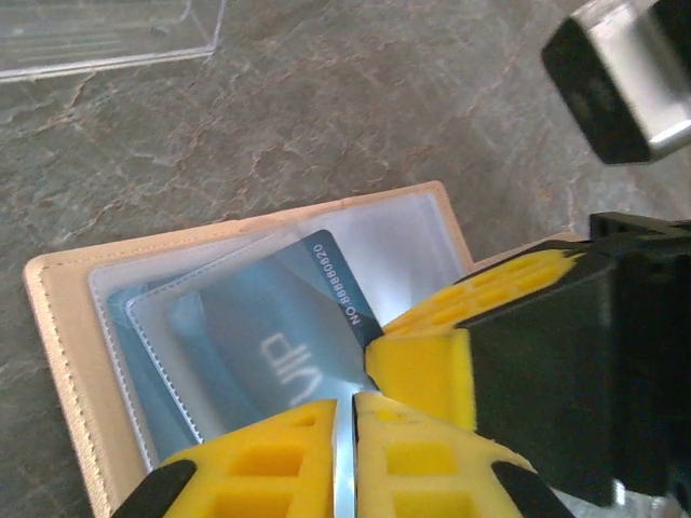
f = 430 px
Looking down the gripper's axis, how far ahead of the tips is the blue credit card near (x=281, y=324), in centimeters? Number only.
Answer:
4.2
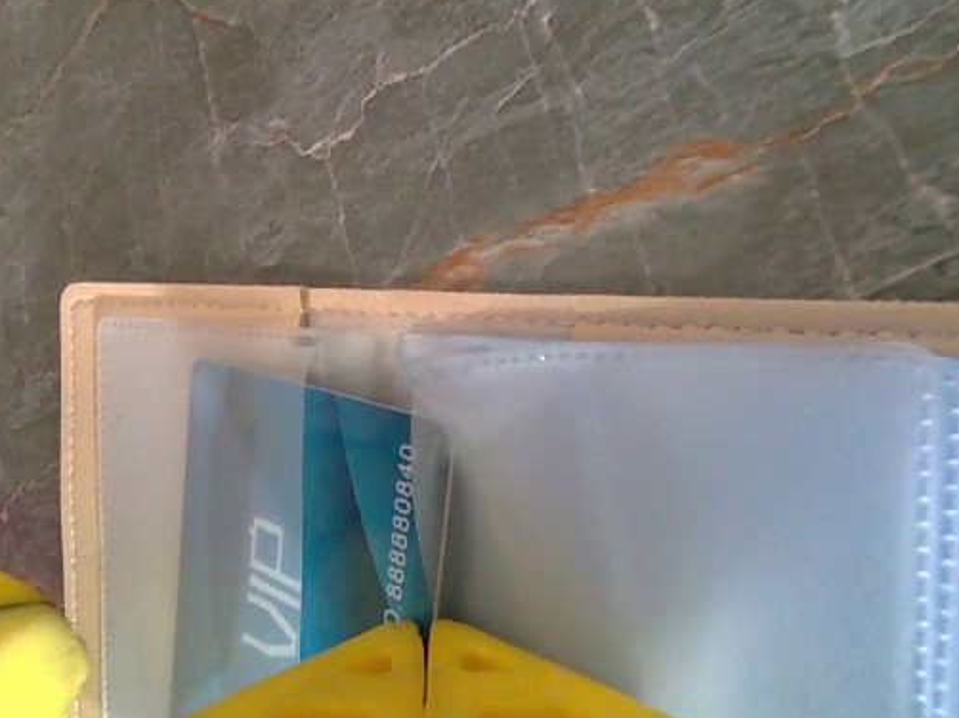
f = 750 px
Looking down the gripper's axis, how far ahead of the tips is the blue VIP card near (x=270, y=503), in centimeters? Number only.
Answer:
2.7
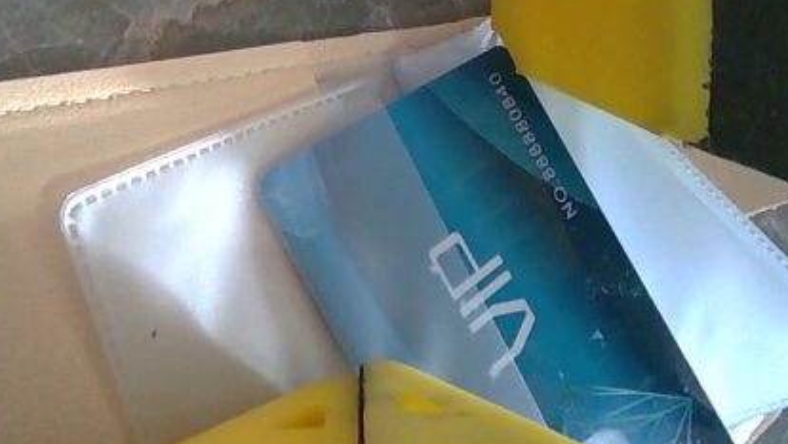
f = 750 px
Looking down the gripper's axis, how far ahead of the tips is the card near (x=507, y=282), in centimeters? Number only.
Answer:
2.2
